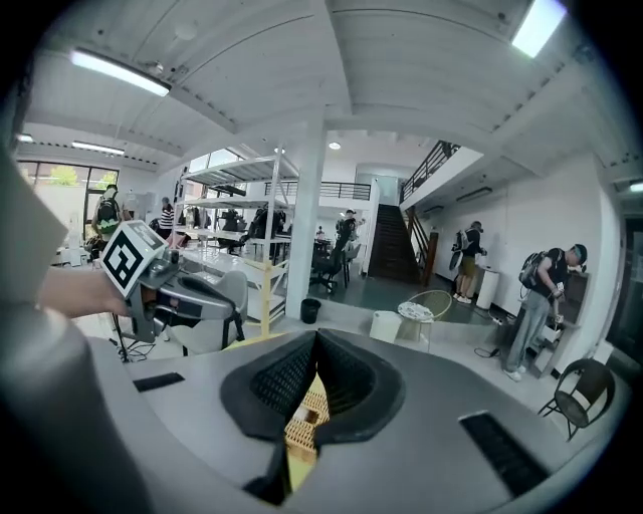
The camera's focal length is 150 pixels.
Which is closer to the camera if you compare pixel x=316, y=129 and pixel x=428, y=264? pixel x=316, y=129
how far past pixel x=382, y=139 is pixel x=333, y=165, depth-wise
[metres] 1.66
How far is pixel x=213, y=160 from where the picture was taken, in metres? 5.05
Estimate the distance between the camera and pixel x=276, y=124. [metres] 1.80
What's the depth of pixel x=217, y=184 in this frame, in metres? 2.29
